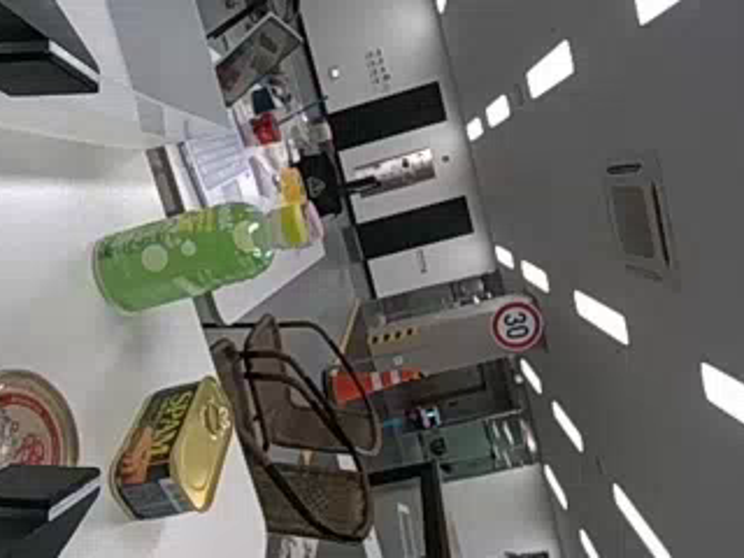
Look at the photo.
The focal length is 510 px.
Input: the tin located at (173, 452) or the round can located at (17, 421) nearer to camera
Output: The round can.
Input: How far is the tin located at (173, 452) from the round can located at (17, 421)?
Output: 11.0 cm.
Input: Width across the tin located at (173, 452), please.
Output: 7.1 cm.
